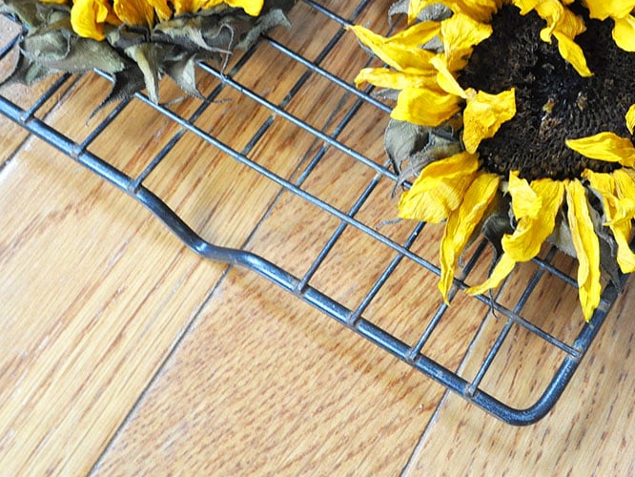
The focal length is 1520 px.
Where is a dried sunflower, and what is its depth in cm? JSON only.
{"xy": [560, 107], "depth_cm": 32.0}
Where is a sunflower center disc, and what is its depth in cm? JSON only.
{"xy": [553, 96], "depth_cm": 32.0}
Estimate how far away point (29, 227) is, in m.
0.357
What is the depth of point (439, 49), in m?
0.321
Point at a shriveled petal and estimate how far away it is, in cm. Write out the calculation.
Position in the image: (583, 246)
Endpoints: (575, 180), (591, 317)
Size in the image = √((591 − 575)² + (317 − 180)²) = 138 px
True size ≈ 2.8 cm
Depth = focal length × true size ÷ size in the image = 1520 × 2.8 ÷ 138 = 30.8 cm
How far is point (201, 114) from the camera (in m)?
0.367
